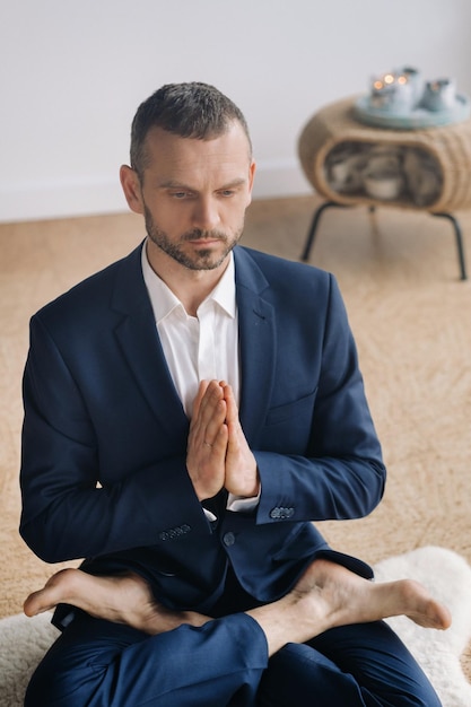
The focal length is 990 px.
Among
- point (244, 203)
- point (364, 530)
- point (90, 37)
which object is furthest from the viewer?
point (90, 37)

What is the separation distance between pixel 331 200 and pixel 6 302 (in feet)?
3.82

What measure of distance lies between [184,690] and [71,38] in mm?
2878

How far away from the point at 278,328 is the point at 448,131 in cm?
190

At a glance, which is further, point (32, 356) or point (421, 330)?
point (421, 330)

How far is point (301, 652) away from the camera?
1.49 m

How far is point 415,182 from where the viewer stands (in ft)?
10.9

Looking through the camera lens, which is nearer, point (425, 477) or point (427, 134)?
point (425, 477)

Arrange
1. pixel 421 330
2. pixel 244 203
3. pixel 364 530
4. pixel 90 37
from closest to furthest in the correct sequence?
pixel 244 203
pixel 364 530
pixel 421 330
pixel 90 37

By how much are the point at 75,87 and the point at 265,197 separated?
0.90 m

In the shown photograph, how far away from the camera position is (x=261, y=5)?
3822 millimetres

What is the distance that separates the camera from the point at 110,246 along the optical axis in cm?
367

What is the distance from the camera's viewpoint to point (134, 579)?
1585 millimetres

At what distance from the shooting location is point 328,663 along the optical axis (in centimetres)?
148

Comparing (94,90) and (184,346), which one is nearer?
(184,346)

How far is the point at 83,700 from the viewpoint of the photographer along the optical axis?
1399 mm

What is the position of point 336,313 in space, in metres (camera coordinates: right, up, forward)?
(0.16, 0.06, 1.56)

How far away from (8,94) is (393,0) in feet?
5.11

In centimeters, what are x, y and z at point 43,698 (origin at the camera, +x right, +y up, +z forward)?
(-28, -50, 143)

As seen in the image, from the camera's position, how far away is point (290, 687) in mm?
1442

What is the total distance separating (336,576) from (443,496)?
2.61 feet

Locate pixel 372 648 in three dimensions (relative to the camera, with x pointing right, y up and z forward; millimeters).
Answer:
(209, -451, 1517)

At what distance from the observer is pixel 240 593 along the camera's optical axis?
5.24 ft
